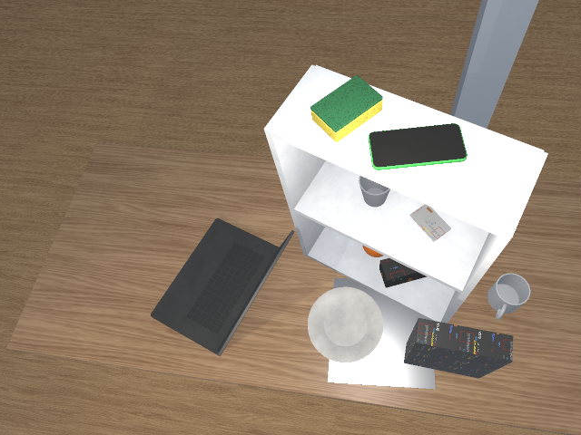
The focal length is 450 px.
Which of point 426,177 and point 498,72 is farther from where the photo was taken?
point 498,72

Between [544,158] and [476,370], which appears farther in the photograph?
[476,370]

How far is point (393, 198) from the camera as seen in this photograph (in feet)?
3.48

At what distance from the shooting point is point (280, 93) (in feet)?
9.25

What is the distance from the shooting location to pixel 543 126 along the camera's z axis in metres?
2.45

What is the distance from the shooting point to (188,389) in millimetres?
2106

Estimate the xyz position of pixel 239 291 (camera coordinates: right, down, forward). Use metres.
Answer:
(-0.150, 0.219, 1.340)

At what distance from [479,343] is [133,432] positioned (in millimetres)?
1732

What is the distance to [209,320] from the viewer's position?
1.31m

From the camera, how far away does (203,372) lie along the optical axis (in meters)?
1.26

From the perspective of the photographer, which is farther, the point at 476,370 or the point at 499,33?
the point at 499,33

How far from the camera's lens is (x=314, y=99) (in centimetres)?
83.3

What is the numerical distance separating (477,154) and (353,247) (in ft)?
2.15

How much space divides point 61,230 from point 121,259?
9.91 inches

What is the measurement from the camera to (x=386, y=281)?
1.23 metres

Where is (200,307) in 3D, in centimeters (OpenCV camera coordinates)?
(-26.3, 26.5, 133.5)

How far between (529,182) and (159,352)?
1070 mm
